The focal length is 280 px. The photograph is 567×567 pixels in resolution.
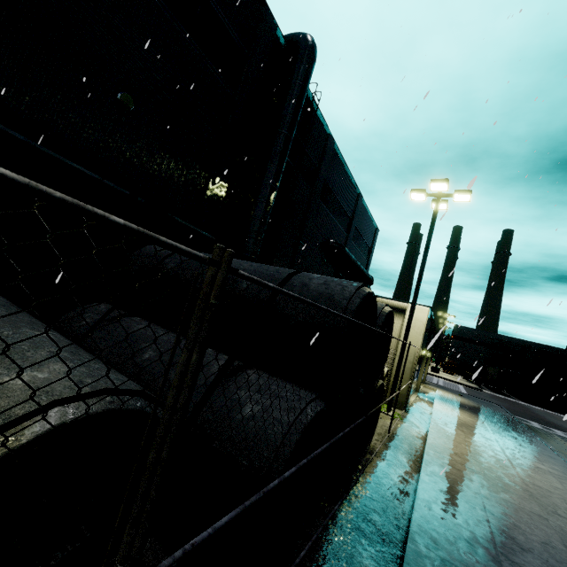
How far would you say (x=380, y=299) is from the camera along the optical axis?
1503cm

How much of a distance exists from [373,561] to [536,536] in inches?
154

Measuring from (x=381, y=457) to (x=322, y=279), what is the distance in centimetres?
557

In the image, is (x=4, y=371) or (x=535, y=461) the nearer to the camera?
(x=4, y=371)

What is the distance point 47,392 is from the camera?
1.93m

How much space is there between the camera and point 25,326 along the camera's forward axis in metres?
3.10

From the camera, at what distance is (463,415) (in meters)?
15.9

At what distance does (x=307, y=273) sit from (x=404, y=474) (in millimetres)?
5803

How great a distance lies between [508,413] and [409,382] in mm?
16241

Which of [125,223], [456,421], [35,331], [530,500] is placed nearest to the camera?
[125,223]

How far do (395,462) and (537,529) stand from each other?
273cm

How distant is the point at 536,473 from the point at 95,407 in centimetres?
1300

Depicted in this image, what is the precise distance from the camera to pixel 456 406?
60.1 ft

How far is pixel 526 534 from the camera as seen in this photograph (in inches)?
210

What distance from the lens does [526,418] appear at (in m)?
24.3

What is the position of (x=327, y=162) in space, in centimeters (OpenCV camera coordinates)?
(296, -816, 1914)

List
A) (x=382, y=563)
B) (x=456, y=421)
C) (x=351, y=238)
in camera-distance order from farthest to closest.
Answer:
(x=351, y=238) > (x=456, y=421) > (x=382, y=563)

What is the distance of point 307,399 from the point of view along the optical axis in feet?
11.7

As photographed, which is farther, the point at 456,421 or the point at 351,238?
the point at 351,238

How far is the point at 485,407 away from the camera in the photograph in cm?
2138

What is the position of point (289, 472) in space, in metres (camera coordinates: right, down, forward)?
(0.05, 1.79, 2.68)

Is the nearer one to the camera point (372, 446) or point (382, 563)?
point (382, 563)

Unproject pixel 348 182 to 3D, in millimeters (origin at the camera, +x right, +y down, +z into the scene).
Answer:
(5376, -8302, 23406)
